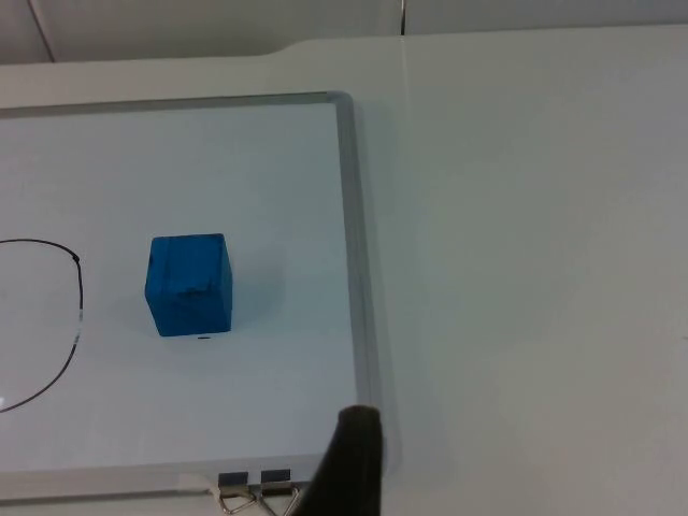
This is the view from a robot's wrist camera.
- I want to know how far the spot at (x=225, y=280) is from the camera. I need it in m. Digits only.
= 0.444
- depth from camera for the blue cube at pixel (x=190, y=284)
I need it in m. Digits only.
= 0.418
- Depth estimate for the spot at (x=239, y=326), please. I need it in m. Digits only.
= 0.459
- Work out how far the blue cube at pixel (x=190, y=284) is from the spot at (x=225, y=280). I need it in m. Digits only.
= 0.031
- Is the spot at (x=99, y=255) farther from the camera than the spot at (x=116, y=124)?
= no
- depth of the spot at (x=303, y=204)
I need it in m. Digits only.
= 0.538
- distance camera the spot at (x=301, y=262)
I need it in m. Digits only.
= 0.496
- Find out if the spot at (x=227, y=370) is farther than 0.59 m from the camera
= no
